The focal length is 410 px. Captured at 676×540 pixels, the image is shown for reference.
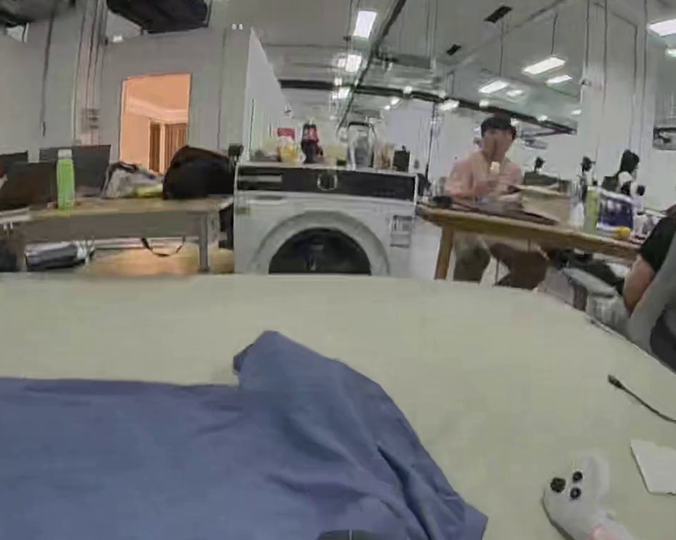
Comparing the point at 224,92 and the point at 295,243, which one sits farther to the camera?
the point at 224,92

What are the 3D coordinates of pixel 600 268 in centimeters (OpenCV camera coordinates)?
(252.3, -12.7, 345.6)

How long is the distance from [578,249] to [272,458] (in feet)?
4.759

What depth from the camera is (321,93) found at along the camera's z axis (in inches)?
302.21

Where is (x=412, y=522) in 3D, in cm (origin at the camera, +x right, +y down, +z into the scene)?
(5.3, 17.6, 24.6)

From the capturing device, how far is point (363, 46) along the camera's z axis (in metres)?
7.358

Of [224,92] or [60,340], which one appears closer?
[60,340]

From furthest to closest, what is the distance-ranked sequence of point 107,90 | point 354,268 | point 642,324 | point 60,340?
point 107,90 > point 354,268 > point 642,324 > point 60,340

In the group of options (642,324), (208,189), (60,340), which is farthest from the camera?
(208,189)

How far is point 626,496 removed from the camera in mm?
279

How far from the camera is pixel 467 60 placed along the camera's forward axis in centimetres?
765.7

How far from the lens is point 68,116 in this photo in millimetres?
4863

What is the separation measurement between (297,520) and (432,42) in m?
8.908

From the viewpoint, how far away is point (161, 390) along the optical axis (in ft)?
1.344

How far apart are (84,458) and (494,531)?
14.22 inches

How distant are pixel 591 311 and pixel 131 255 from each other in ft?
6.164

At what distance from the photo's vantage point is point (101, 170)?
1475 millimetres

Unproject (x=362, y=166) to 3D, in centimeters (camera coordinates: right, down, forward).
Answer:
(8.1, -35.6, 138.7)

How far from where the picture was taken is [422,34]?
24.298ft

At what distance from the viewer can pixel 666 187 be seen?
4.796 m

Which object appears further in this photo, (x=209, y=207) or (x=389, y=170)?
(x=389, y=170)

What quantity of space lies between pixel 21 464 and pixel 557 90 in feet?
29.823

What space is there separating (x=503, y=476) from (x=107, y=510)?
34.5cm
